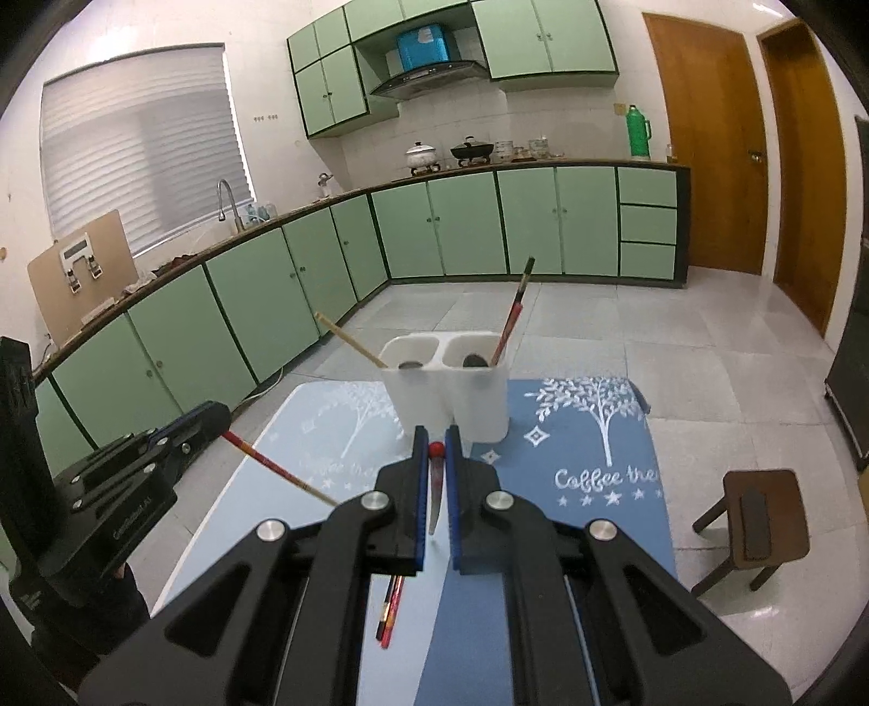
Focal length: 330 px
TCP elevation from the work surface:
224 mm
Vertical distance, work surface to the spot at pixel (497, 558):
251 mm
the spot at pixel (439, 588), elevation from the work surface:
0 mm
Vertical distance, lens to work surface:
324 mm
